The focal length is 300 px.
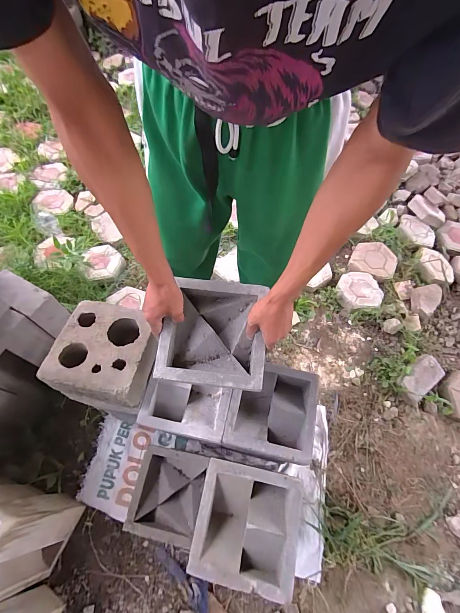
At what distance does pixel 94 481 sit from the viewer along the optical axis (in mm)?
1009

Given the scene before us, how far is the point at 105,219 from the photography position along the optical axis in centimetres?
152.1

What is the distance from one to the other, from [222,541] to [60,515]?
22.61 inches

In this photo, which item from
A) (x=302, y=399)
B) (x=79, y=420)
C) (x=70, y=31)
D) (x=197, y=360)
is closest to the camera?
(x=70, y=31)

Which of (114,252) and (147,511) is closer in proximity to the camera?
(147,511)

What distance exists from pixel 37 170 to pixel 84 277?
31.77 inches

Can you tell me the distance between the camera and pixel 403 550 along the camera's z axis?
97.1cm

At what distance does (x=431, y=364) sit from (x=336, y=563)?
773 millimetres

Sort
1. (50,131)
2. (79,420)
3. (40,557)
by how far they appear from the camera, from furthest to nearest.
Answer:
(50,131), (79,420), (40,557)

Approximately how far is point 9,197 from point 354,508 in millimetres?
2010

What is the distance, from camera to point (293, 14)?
0.195 metres

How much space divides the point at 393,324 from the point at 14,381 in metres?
1.444

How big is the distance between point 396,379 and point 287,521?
786 mm

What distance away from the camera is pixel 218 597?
35.06 inches

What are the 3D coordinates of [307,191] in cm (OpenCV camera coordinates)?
(13.5, -20.0, 53.0)

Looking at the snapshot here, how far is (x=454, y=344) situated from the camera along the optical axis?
1.332 metres

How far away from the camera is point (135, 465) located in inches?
41.27

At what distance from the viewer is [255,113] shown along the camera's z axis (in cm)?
31.6

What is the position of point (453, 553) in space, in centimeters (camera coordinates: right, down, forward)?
(74.4, 82.2, 101.3)

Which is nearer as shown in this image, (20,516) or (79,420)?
(20,516)

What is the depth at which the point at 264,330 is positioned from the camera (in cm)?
54.8

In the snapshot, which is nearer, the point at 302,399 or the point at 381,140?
the point at 381,140

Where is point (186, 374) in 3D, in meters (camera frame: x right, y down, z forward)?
(-0.079, 0.124, 0.558)
